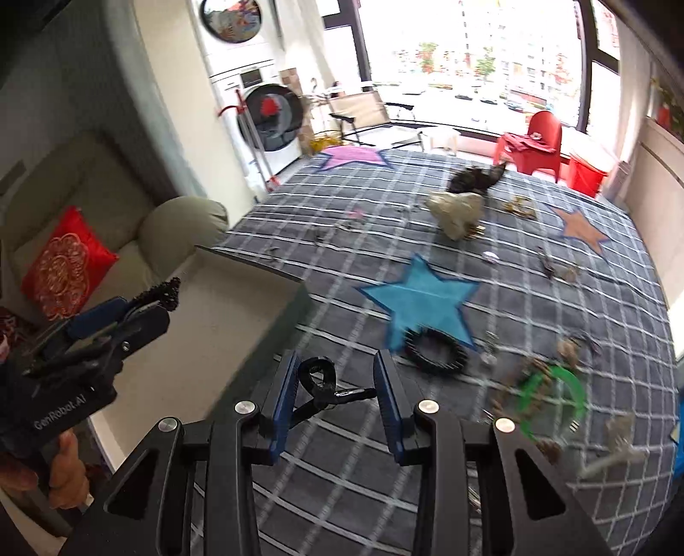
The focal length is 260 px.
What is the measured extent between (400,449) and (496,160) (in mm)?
1887

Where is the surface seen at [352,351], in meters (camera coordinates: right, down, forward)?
(0.017, 0.054, 0.237)

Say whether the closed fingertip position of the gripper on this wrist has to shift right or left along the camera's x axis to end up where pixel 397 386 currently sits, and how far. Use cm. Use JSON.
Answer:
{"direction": "right", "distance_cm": 2.1}

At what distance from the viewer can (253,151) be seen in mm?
1121

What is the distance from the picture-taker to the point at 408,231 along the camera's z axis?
328 mm

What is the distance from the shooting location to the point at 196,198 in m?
0.635

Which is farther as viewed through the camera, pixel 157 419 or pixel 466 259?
pixel 466 259

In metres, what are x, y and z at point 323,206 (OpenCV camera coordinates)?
(-0.018, -0.136, 0.401)

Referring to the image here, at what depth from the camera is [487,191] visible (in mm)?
368

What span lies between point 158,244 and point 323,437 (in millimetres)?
636

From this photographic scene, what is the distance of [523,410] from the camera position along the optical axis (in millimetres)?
158

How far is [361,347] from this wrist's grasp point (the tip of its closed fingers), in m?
0.112

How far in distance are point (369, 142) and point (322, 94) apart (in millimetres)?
617

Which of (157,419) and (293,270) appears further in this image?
(293,270)

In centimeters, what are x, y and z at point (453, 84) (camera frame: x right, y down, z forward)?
(87.8, -153.8, 133.7)

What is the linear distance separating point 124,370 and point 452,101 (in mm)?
2277

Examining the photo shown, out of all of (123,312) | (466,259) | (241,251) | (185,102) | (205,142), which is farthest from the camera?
(205,142)

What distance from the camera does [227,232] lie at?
411 millimetres

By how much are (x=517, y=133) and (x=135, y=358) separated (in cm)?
219.4

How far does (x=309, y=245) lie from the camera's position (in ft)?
1.126

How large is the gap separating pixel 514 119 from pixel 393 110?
0.953 metres

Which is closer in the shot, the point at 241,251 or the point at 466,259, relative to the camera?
the point at 466,259

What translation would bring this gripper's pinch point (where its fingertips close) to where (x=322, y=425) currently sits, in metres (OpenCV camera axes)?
(-0.011, 0.073, 0.068)

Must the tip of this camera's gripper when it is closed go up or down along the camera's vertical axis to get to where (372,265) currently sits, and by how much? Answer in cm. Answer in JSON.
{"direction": "up", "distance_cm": 6.8}

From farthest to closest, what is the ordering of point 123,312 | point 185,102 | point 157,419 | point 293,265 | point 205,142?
point 205,142 > point 185,102 > point 293,265 > point 157,419 > point 123,312

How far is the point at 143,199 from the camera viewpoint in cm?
83.3

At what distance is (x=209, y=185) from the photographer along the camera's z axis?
960mm
